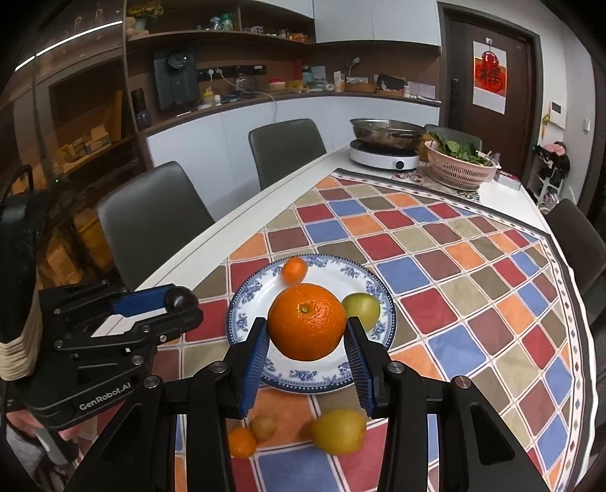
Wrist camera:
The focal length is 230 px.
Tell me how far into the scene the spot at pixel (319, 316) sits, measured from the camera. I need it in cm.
10.3 cm
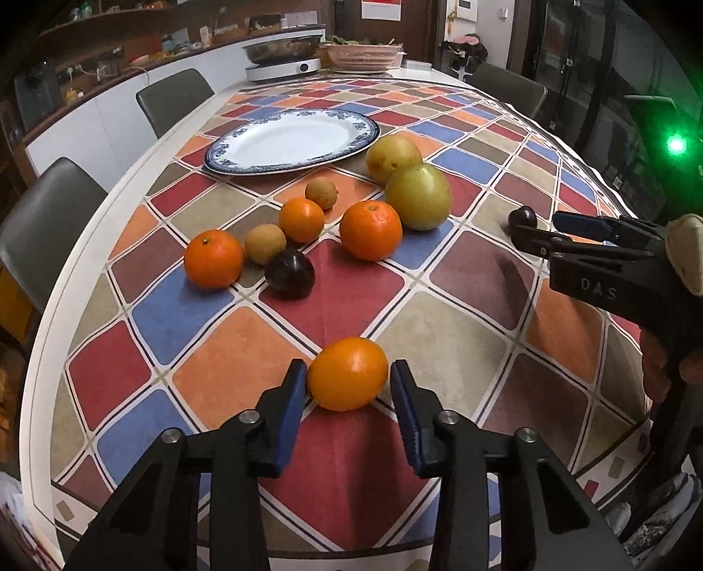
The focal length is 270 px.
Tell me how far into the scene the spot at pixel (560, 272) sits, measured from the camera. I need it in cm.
10.5 cm
